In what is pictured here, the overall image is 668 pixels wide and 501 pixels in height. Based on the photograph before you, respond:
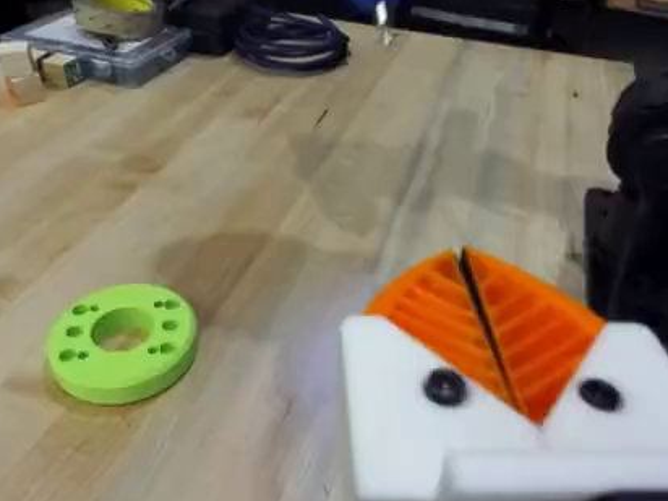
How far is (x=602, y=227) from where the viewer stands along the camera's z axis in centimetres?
47.6

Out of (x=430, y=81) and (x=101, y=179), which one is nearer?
(x=101, y=179)

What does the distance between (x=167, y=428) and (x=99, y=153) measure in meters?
0.332

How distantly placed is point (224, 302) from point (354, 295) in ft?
0.304

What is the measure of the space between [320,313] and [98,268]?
0.558 feet

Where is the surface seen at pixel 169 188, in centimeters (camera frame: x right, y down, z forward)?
(-14.7, -5.5, 52.2)

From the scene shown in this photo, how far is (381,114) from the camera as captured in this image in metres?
0.667

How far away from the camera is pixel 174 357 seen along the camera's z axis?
1.137 ft

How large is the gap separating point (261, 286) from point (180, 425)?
0.126m

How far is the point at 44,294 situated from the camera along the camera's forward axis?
409 mm

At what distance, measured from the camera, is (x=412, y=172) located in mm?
570

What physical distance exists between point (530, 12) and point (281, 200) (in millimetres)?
1476

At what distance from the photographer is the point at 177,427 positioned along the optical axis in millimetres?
332

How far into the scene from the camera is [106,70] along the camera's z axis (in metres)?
0.680

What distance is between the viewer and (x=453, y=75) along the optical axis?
770 mm

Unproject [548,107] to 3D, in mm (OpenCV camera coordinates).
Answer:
(255, -170, 708)

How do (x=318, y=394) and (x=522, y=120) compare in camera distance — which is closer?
(x=318, y=394)

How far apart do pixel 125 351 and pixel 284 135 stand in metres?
0.331

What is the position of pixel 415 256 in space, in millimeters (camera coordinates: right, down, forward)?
(64, 5, 467)

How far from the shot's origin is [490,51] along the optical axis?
0.853 metres

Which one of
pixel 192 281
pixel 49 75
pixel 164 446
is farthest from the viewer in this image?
pixel 49 75

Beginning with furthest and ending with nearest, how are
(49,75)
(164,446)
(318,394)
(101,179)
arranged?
1. (49,75)
2. (101,179)
3. (318,394)
4. (164,446)

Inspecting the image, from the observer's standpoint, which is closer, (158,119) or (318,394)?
(318,394)
